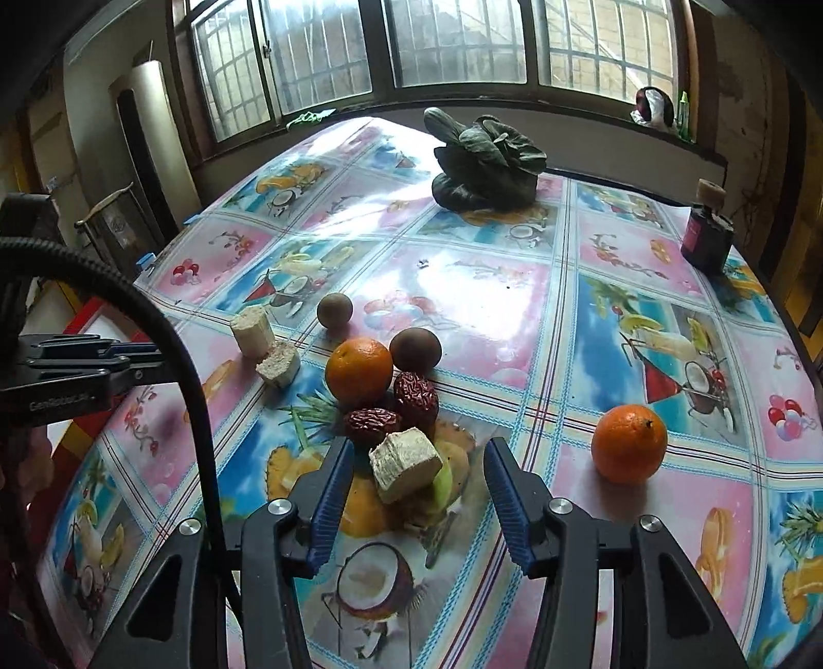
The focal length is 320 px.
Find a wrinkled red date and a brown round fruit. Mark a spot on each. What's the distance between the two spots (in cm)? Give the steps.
Wrinkled red date: pixel (415, 400), depth ≈ 13.9 cm
Brown round fruit: pixel (415, 349), depth ≈ 15.4 cm
Gap across the image ≈ 2.3 cm
Depth gap = 15.4 − 13.9 = 1.5 cm
Distance = √(gap across the image² + depth gap²) = √(2.3² + 1.5²) = 2.7 cm
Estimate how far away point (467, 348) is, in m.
0.18
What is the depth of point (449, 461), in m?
0.14
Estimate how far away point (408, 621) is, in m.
0.09
